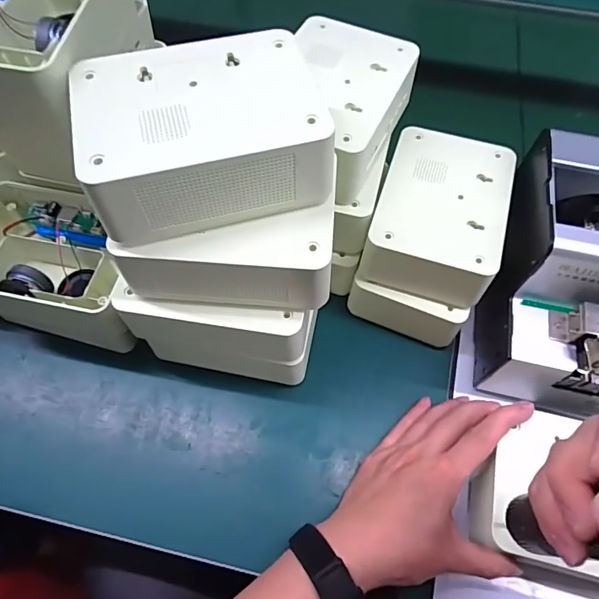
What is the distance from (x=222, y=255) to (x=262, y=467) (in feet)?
0.649

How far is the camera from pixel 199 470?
369 millimetres

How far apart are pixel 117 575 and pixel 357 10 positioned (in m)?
0.864

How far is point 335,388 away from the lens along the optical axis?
0.415m

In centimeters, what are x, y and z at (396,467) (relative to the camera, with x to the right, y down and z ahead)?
(7.2, 12.5, 33.1)

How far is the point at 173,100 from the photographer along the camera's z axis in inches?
9.88

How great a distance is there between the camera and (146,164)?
9.02 inches

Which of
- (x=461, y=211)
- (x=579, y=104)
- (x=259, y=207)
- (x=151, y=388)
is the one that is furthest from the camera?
(x=579, y=104)

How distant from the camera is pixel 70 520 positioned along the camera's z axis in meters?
0.354

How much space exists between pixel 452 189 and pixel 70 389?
14.80 inches

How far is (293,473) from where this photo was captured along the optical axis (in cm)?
38.1

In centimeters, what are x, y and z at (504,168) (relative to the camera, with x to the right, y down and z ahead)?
(17.5, -11.2, 38.0)

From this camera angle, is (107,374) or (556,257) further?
(107,374)

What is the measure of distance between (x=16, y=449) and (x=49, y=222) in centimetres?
19.4

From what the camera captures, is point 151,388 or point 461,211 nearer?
point 461,211

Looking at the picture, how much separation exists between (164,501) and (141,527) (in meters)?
0.025

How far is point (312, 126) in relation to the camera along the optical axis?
0.244 m

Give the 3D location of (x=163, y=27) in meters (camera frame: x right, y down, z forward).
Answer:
(-0.193, -0.386, 0.632)

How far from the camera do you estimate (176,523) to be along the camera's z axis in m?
0.355

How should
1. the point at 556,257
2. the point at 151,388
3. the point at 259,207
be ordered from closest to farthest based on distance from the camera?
the point at 259,207
the point at 556,257
the point at 151,388

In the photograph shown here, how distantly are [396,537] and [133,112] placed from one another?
0.304 m

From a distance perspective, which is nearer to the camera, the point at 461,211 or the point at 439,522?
the point at 439,522

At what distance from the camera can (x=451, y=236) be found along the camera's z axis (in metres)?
0.351
